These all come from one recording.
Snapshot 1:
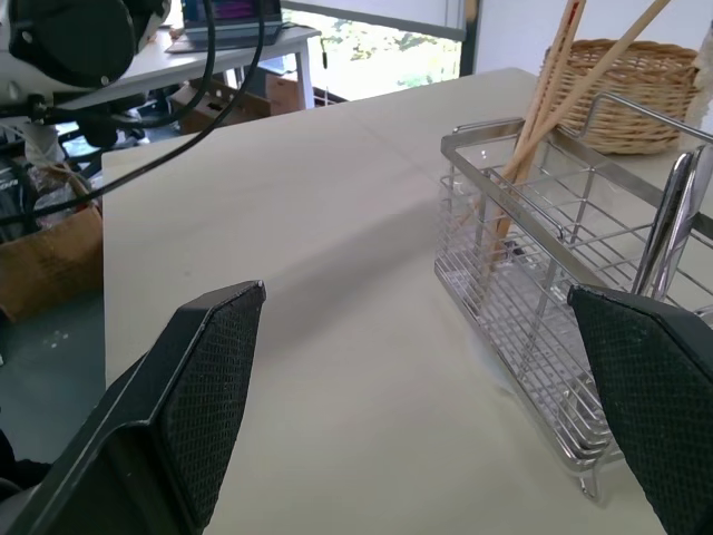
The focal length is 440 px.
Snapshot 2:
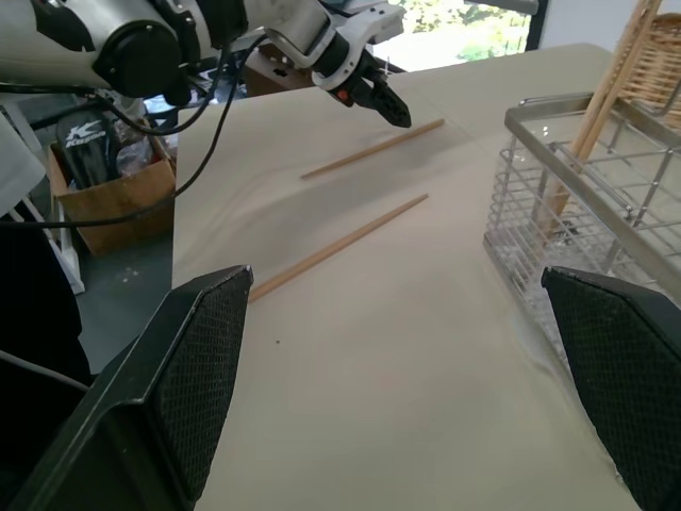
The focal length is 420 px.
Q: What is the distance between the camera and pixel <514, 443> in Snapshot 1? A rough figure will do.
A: 28 cm.
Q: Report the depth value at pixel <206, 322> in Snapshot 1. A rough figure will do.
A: 7 cm.
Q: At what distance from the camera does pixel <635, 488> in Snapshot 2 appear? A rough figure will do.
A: 7 cm.
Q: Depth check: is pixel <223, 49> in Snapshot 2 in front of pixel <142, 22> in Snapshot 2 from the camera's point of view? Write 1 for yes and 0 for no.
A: 0
